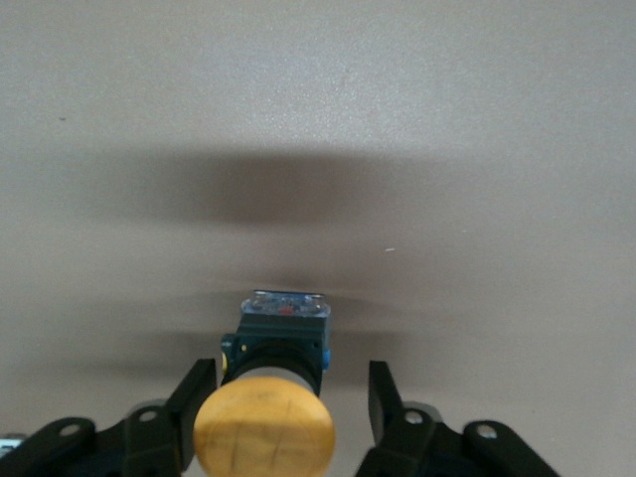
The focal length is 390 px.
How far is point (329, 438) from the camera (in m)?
0.103
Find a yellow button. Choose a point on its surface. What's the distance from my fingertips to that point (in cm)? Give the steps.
Where the fingertips would meet: pixel (295, 380), depth ≈ 16.4 cm
Yellow button: pixel (266, 432), depth ≈ 9.9 cm
Ahead = object depth − fingertip depth = 9.9 − 16.4 = -6.5 cm
Right of the fingertips ≈ -0.3 cm
Down from the fingertips ≈ -1.0 cm
Straight-line distance = √(ahead² + right² + down²) = √((-6.5)² + (-0.3)² + (-1.0)²) = 6.6 cm
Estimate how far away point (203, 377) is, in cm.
14.1
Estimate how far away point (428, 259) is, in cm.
17.1
